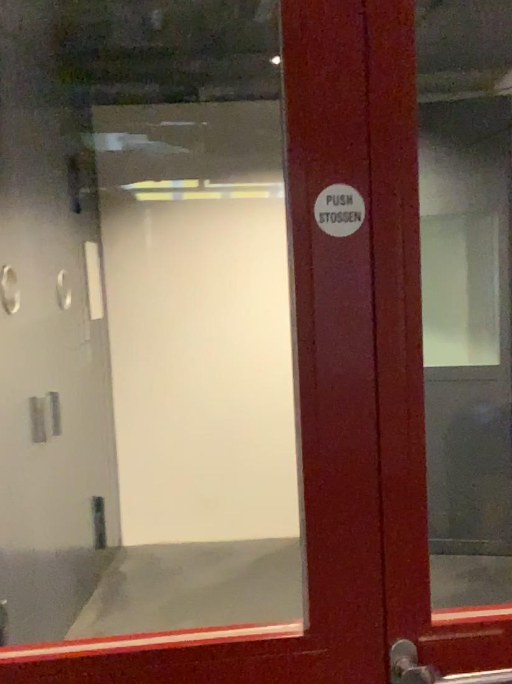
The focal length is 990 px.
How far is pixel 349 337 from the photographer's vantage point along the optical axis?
1143mm

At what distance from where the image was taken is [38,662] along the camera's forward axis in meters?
1.14

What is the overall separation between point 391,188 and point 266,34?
261 cm

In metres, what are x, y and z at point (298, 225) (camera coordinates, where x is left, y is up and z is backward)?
(-0.05, 0.13, -1.15)

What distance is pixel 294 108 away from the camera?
113 cm

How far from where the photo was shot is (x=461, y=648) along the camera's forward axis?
1.18 m

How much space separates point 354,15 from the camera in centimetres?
113

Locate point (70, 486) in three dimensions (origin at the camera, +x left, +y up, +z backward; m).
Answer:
(0.86, -0.67, -4.60)

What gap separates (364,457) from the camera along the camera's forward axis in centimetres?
115

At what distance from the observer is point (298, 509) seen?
1.14 m

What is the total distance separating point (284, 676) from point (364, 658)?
10cm

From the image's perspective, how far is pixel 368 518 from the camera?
3.78ft

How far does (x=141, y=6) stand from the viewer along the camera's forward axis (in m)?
3.75

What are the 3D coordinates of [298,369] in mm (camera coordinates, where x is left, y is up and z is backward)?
(-50, -32, -1147)
